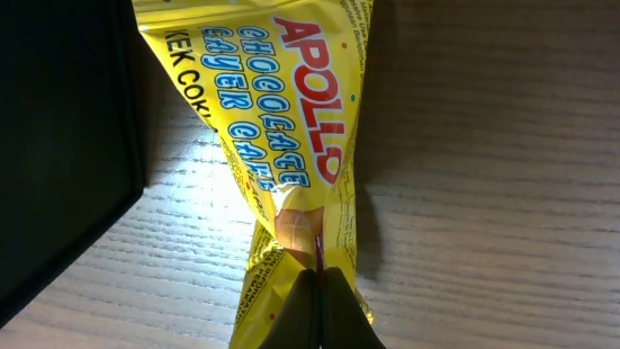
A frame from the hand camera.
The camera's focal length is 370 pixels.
Determine whether point [47, 193] is positioned farther from the camera than point [558, 209]. Answer in JSON.
Answer:
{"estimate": false}
Determine whether point [115, 61] is positioned farther from the camera than point [133, 209]. Answer in JSON.
Answer:
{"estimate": false}
What is the depth value of point [419, 91]? Report lengths in cm. Answer in JSON.
Answer:
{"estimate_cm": 10.0}
How far from the camera would you say point [280, 294] is? Report lengths in cm. Answer in JSON.
Answer:
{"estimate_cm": 9.5}
